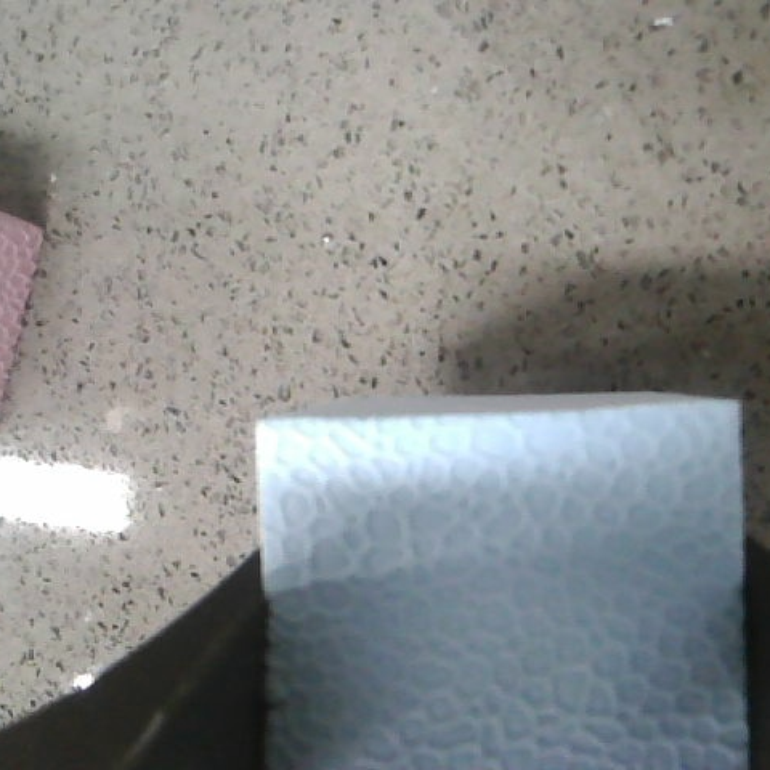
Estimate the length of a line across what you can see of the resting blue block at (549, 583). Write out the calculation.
Physical size: about 5.7 cm
Edges: (264, 589), (741, 580)
Size in pixels = sqrt((741 - 264)^2 + (589 - 580)^2) = 477 px
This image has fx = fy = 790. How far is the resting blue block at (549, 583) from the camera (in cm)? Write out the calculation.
Depth = focal length * physical size / size in pixels = 790 * 5.7 / 477 = 9.4 cm
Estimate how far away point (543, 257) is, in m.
0.174
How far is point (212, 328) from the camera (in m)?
0.199
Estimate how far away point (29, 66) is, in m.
0.212
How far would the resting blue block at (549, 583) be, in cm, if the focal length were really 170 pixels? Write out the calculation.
Depth = focal length * physical size / size in pixels = 170 * 5.7 / 477 = 2.0 cm
